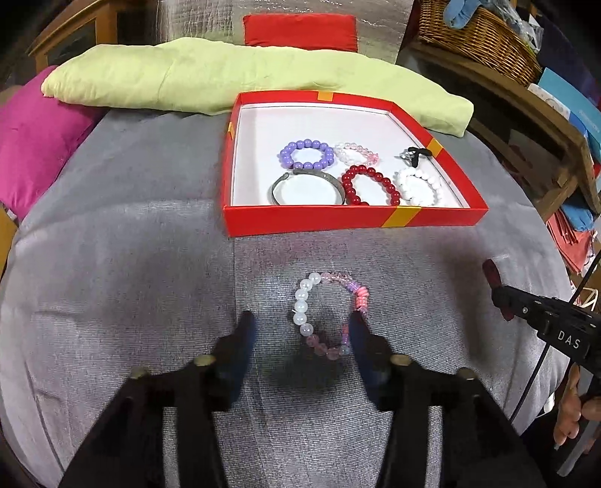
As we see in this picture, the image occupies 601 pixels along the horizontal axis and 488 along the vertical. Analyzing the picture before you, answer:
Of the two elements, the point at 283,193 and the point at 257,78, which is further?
the point at 257,78

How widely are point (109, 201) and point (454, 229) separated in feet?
1.188

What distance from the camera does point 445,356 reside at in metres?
0.129

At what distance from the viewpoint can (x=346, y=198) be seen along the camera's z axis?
0.632 feet

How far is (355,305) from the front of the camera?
0.480 ft

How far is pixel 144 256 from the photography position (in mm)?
148

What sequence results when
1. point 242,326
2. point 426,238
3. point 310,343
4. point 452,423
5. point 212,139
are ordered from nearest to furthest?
point 452,423, point 242,326, point 310,343, point 426,238, point 212,139

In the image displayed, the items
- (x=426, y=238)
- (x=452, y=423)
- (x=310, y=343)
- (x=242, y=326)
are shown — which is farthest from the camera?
(x=426, y=238)

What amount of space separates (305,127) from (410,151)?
14.4cm

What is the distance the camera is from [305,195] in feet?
0.628

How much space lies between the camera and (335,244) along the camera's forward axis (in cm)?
17.2

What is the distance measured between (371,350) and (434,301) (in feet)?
0.324

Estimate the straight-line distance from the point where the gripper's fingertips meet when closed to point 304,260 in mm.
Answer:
45

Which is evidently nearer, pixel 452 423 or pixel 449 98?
pixel 452 423

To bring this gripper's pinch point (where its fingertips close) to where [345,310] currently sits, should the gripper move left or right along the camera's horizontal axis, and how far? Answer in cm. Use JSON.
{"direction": "right", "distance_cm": 2.9}

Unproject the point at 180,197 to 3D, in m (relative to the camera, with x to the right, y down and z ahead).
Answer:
(-0.110, -0.055, 0.186)

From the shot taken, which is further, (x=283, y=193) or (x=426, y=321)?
(x=283, y=193)

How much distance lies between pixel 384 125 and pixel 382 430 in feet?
1.262

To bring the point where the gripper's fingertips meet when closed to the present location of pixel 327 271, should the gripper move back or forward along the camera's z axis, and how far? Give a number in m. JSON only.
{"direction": "forward", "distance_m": 0.028}

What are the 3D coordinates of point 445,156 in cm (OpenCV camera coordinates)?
(19.3, -13.5, 24.1)

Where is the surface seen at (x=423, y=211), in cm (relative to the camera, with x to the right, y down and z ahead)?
(10.4, -3.9, 17.2)

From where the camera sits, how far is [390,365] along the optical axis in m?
0.076

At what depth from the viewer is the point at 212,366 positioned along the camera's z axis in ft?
0.236

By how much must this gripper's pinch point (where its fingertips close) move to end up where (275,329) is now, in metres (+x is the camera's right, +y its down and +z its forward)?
(-0.014, 0.008, 0.002)

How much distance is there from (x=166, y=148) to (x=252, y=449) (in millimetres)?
315

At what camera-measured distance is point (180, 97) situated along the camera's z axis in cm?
25.1

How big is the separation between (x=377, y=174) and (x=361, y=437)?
22.3 centimetres
